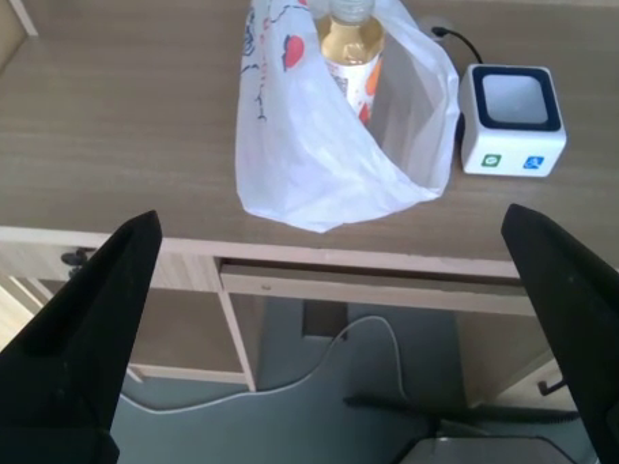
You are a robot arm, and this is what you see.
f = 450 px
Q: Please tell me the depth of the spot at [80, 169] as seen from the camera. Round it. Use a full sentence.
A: In this image, the depth of the spot at [80, 169] is roughly 0.47 m.
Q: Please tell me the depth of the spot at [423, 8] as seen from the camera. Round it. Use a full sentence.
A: In this image, the depth of the spot at [423, 8] is roughly 0.68 m.
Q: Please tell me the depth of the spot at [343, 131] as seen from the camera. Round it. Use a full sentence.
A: In this image, the depth of the spot at [343, 131] is roughly 0.34 m.
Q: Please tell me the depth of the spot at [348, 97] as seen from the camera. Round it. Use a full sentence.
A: In this image, the depth of the spot at [348, 97] is roughly 0.43 m.
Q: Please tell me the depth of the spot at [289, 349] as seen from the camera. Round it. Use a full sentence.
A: In this image, the depth of the spot at [289, 349] is roughly 1.07 m.
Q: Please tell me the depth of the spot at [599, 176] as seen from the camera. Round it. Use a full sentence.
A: In this image, the depth of the spot at [599, 176] is roughly 0.51 m.
